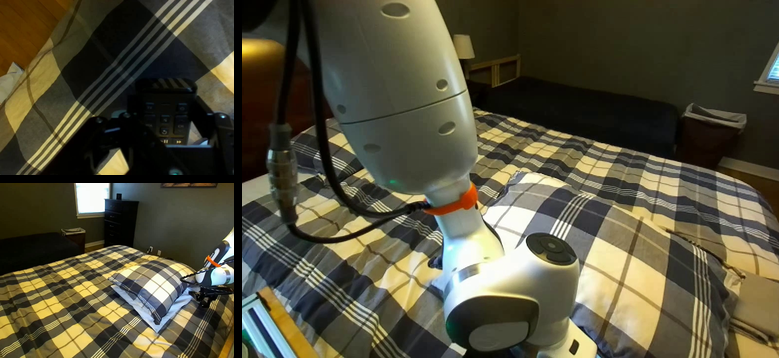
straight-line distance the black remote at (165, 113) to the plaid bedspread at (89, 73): 6in
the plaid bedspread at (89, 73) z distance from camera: 10in
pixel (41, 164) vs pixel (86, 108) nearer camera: pixel (86, 108)
